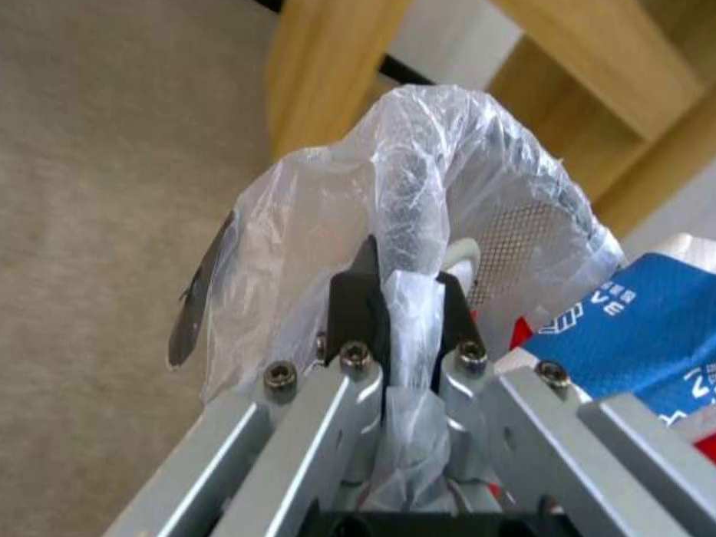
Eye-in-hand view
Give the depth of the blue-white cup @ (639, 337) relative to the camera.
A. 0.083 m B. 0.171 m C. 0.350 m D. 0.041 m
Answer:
B. 0.171 m
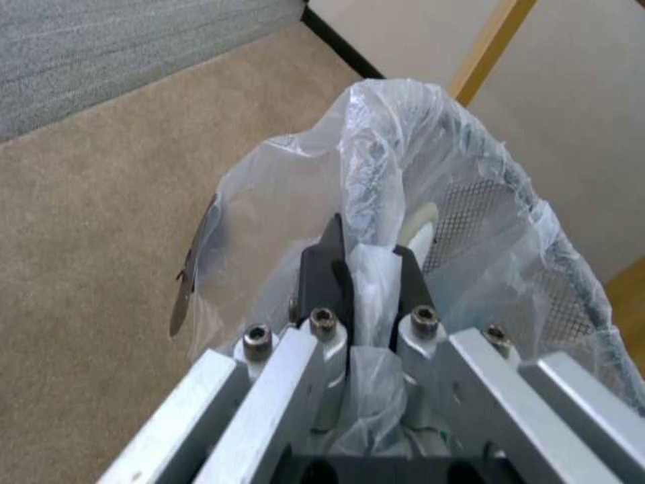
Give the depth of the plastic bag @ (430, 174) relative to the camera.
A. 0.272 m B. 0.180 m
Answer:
B. 0.180 m
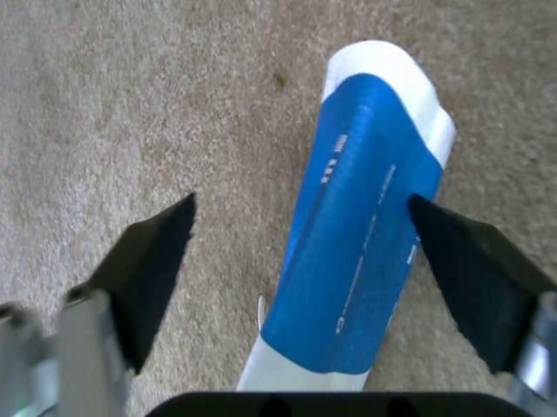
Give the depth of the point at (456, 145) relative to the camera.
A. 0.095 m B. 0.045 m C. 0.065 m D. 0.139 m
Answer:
D. 0.139 m
